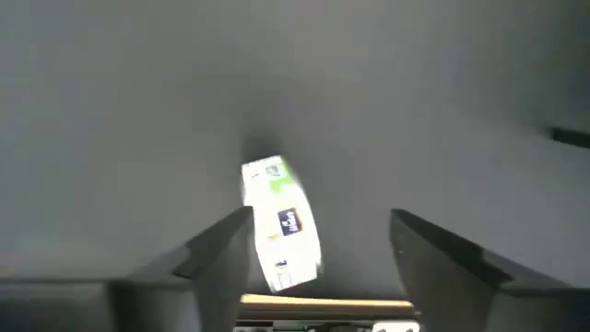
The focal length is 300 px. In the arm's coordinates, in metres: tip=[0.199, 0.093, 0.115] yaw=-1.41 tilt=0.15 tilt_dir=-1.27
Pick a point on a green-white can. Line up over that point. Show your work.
Green-white can: at (280, 224)
Going straight down, the gripper lands at: (286, 139)
Error right in the picture ≈ -0.013 m
Error up in the picture ≈ -0.022 m
Picture right, in the arm's axes = (cos(yaw), sin(yaw)) = (cos(-1.41), sin(-1.41)) = (0.160, -0.987)
Picture up, in the arm's axes = (-sin(yaw), cos(yaw)) = (0.987, 0.160)
Move = error right · picture right + error up · picture up = -0.013 · (0.160, -0.987) + (-0.022) · (0.987, 0.160) = (-0.024, 0.009) m
Goal = tip + move = (0.199, 0.093) + (-0.024, 0.009) = (0.175, 0.102) m
Length of the move = √((-0.024)² + 0.009²) = 0.026 m
Lined up before the move (within 0.02 m)? 0.026 ≥ 0.02, so no
